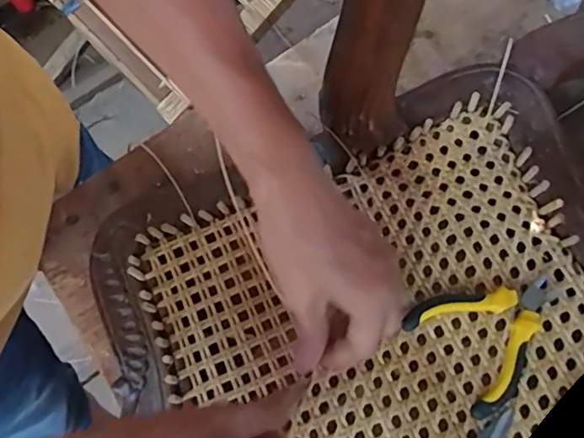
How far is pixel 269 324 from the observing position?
398 millimetres

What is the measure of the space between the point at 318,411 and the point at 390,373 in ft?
0.18

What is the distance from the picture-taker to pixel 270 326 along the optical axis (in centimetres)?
39.8

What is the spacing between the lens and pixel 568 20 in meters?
0.44

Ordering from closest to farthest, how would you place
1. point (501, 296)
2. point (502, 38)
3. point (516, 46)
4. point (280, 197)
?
point (280, 197) < point (501, 296) < point (516, 46) < point (502, 38)

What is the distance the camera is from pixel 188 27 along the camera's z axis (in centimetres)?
27.9

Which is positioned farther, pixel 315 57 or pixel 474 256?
pixel 315 57

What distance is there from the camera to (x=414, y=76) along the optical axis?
49.0cm

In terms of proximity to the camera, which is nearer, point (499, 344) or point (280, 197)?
point (280, 197)

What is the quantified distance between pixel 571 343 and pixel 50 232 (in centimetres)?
42.0

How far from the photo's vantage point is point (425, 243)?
1.321 feet

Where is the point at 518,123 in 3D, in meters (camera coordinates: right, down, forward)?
(0.176, -0.074, 0.425)

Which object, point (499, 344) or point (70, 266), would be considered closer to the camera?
point (499, 344)

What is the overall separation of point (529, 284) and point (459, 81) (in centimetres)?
16.6

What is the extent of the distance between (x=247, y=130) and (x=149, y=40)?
0.07m

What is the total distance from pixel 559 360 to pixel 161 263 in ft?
0.96

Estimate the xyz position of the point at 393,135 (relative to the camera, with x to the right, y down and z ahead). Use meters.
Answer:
(0.075, -0.063, 0.409)

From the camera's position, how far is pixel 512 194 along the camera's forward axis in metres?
0.41

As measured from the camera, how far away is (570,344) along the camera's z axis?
0.37 meters

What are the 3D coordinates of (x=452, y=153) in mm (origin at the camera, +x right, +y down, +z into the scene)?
(124, -50, 422)

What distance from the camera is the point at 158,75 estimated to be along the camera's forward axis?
127.6 centimetres

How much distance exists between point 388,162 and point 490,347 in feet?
0.50

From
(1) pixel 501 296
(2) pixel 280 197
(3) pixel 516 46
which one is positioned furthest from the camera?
(3) pixel 516 46
